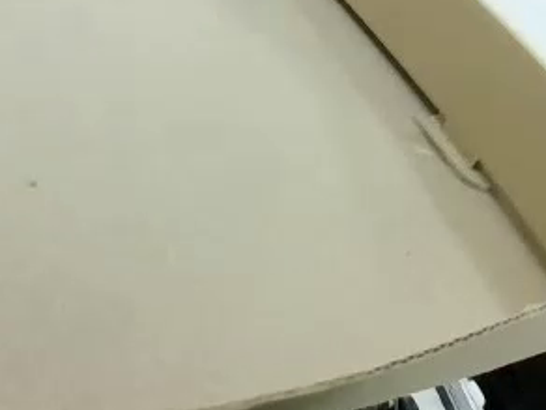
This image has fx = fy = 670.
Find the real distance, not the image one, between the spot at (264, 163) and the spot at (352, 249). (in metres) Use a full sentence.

The estimated distance from the spot at (352, 249) to the spot at (264, 163) is 0.037 m.

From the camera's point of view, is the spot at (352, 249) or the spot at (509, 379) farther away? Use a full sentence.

Seen from the camera, of the spot at (509, 379) and the spot at (352, 249) the further one is the spot at (509, 379).

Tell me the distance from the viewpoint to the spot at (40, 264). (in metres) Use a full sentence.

From where the picture was taken, the spot at (40, 264) is about 0.148 m away.

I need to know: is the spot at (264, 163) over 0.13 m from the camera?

Yes.

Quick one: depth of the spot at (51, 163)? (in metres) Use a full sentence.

Relative to the camera, the spot at (51, 163) sits at a depth of 0.172 m.

